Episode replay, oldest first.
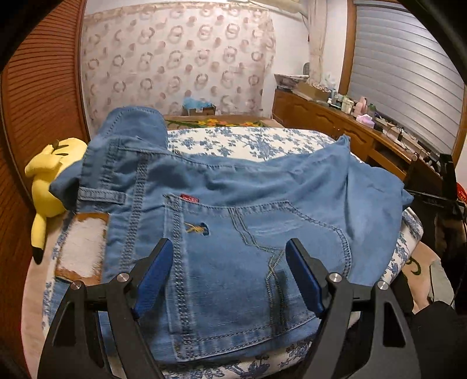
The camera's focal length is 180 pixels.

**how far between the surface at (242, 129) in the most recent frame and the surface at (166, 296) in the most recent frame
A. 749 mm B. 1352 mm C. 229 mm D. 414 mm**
D. 414 mm

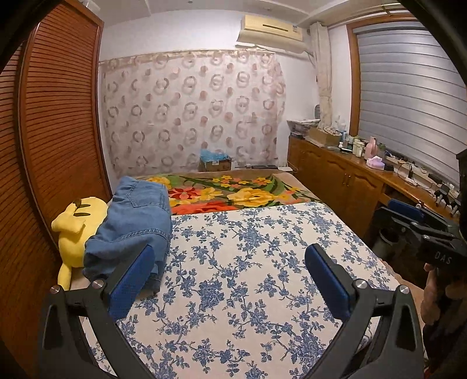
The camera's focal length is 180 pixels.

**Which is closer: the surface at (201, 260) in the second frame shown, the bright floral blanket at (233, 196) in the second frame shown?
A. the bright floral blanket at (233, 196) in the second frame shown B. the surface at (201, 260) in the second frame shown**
B. the surface at (201, 260) in the second frame shown

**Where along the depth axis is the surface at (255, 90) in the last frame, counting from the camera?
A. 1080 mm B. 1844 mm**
B. 1844 mm

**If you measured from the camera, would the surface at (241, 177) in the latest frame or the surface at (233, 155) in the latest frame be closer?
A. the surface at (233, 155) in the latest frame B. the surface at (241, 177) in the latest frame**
B. the surface at (241, 177) in the latest frame

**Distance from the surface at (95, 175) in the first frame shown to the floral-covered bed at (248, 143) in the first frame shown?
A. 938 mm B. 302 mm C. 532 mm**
B. 302 mm

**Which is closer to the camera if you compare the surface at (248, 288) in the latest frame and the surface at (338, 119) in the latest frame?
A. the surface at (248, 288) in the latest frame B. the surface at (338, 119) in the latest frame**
A. the surface at (248, 288) in the latest frame

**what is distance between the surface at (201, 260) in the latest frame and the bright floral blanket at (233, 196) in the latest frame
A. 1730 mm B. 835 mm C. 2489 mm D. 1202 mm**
B. 835 mm

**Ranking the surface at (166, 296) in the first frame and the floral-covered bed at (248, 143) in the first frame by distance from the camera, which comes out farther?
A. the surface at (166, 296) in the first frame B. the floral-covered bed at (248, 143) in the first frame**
B. the floral-covered bed at (248, 143) in the first frame

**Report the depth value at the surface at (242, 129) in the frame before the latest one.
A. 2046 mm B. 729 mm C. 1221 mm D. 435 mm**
D. 435 mm

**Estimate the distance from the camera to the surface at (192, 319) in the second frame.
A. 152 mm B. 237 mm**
B. 237 mm

